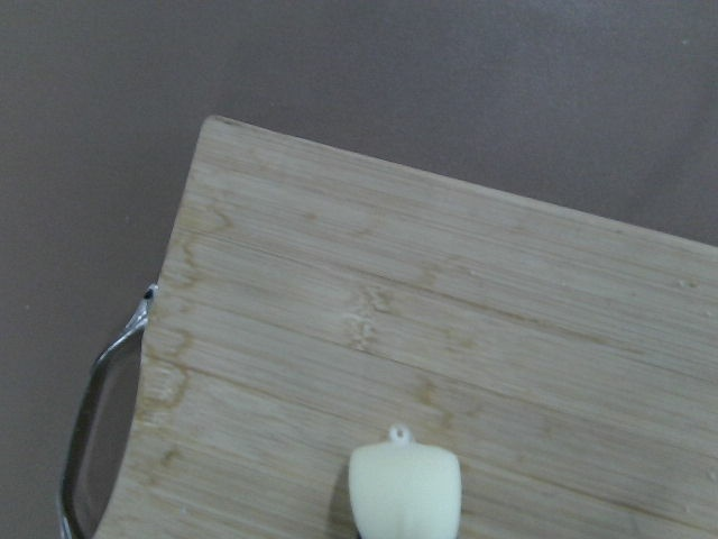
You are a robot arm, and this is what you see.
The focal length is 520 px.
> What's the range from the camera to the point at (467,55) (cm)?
Close to 19.4 cm.
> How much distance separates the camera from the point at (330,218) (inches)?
Maybe 7.1 in.
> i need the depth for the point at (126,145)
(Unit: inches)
Maybe 8.1 in.
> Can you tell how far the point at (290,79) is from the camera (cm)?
20.0 cm.
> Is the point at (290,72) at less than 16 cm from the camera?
No.
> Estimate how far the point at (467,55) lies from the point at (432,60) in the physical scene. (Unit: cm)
Straight line: 1.3 cm.
